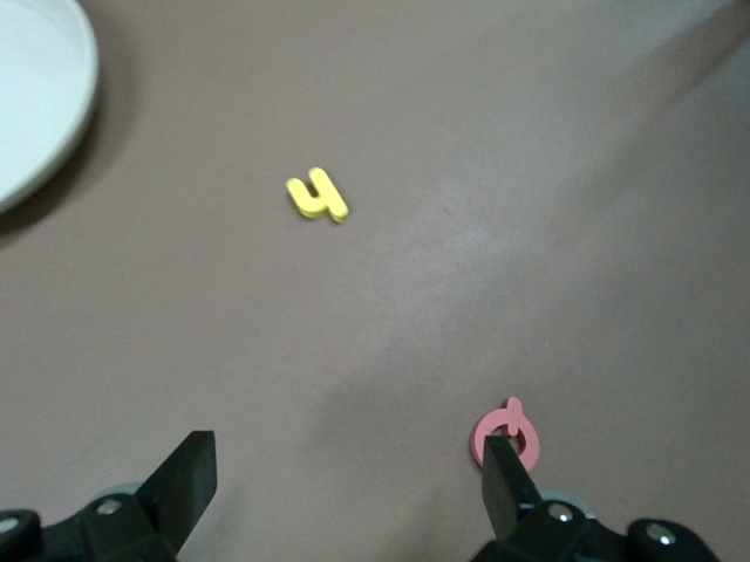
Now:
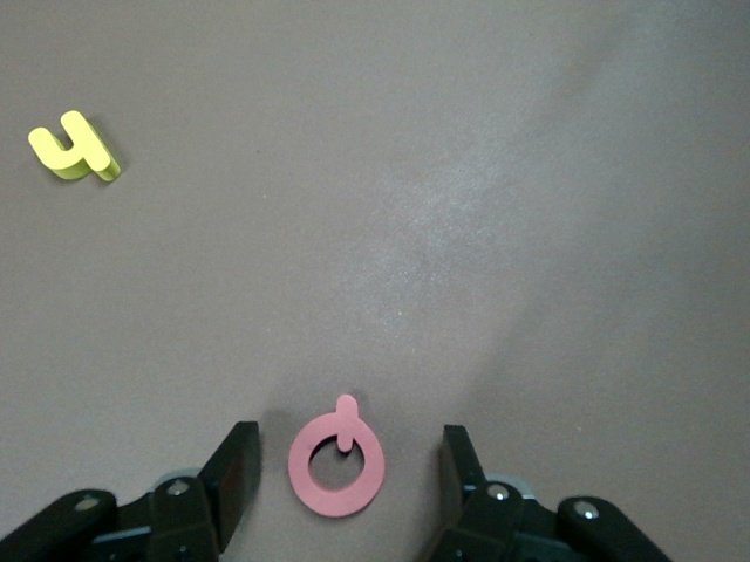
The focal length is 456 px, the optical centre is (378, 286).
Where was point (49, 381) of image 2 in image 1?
[303, 364]
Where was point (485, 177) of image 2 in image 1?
[609, 251]
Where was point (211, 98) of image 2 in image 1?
[411, 167]
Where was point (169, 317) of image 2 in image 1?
[385, 328]
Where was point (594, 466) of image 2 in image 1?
[677, 466]
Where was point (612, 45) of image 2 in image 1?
[707, 158]
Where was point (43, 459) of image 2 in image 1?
[302, 417]
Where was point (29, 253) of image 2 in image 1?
[285, 270]
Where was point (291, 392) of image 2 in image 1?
[471, 391]
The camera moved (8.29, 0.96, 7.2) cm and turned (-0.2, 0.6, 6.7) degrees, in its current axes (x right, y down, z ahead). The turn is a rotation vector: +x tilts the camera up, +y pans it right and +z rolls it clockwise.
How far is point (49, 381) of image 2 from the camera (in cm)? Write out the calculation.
Match in image 1: (303, 364)
Lens distortion: small
Corrected for the turn = (303, 364) rotated by (0.2, -0.6, -6.7) degrees = (308, 371)
Parallax in x = 308 - 49 = 259 px
Pixels from centre = 308 - 378 = -70 px
Depth = (focal length × move right - pixels from centre × move ahead) / parallax = (456 × 8.29 - (-70) × 7.2) / 259 = (3780.24 - (-504)) / 259 = 4284.24 / 259 = 16.5 cm
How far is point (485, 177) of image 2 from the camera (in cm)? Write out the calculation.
Match in image 1: (609, 251)
Lens distortion: small
Corrected for the turn = (609, 251) rotated by (0.2, -0.6, -6.7) degrees = (597, 223)
Parallax in x = 597 - 485 = 112 px
Pixels from centre = 597 - 378 = 219 px
Depth = (focal length × move right - pixels from centre × move ahead) / parallax = (456 × 8.29 - 219 × 7.2) / 112 = (3780.24 - 1576.8) / 112 = 2203.44 / 112 = 19.7 cm
